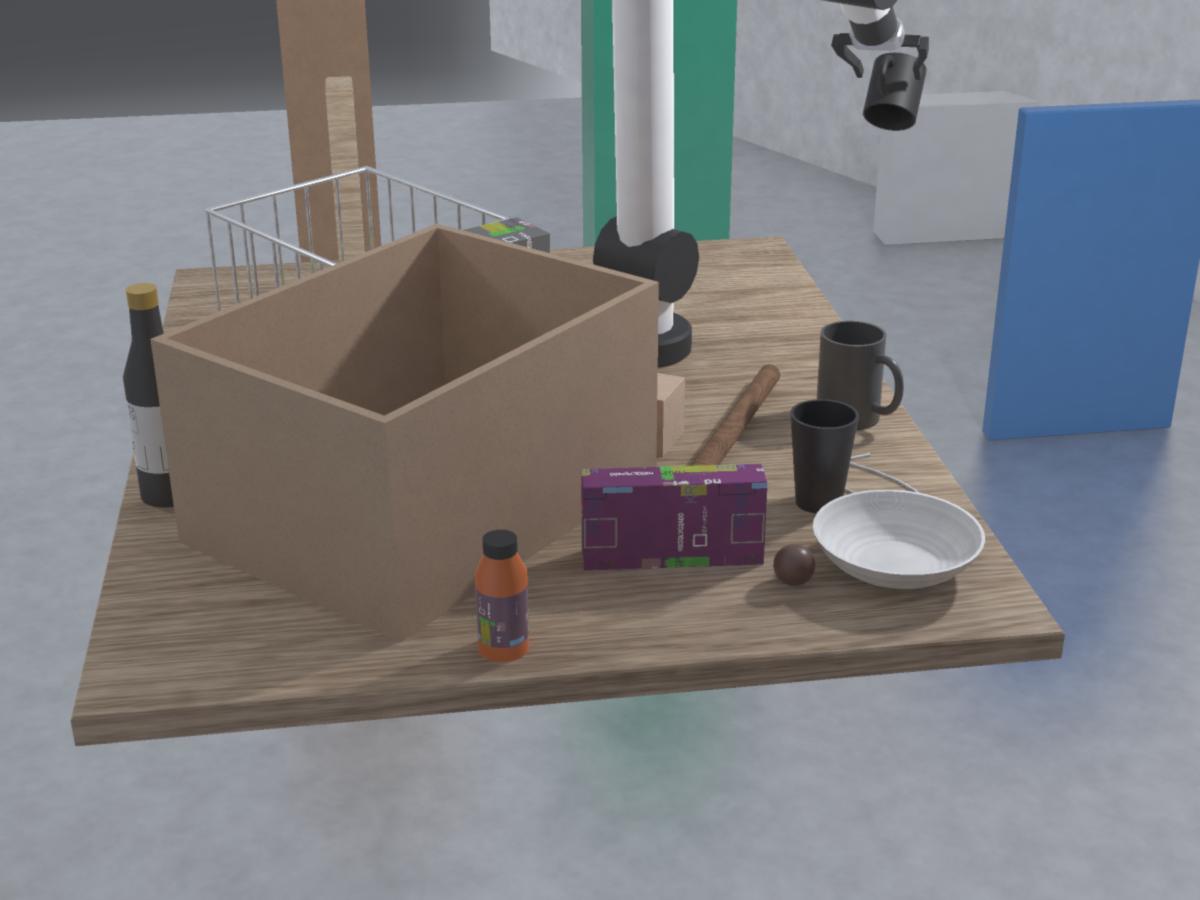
(1) How do the mug at [893, 92] and the bowl at [898, 537] compare, which is closer to the camera?
Solution: the bowl
(2) In this picture, how far from the camera is the cup at [821, 450]? Roughly is fine.
Solution: 1.6 m
(3) Between the cup at [821, 450] and the bowl at [898, 537], how far is it? Roughly is fine.
Solution: 0.1 m
(4) Checking: how far is the point at [431, 385] from my camera right now? Roughly is fine.
Solution: 1.9 m
(5) how about the box at [673, 516], is it farther than 0.6 m from the camera
(yes/no)
Solution: yes
(6) For this image, determine the depth of the point at [1073, 539]. Roughly is fine.
Solution: 3.3 m
(7) I'd like the distance from the camera to the point at [392, 693]. Roughly is fine.
Solution: 1.4 m
